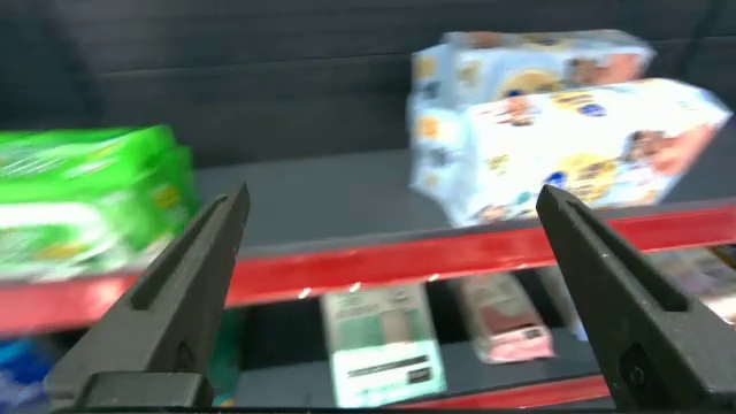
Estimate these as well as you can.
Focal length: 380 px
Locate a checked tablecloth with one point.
I can't answer that: there isn't a checked tablecloth in the photo.

How far is the white packs near 575,138 from me, looking through this camera, in metres?
0.28 meters

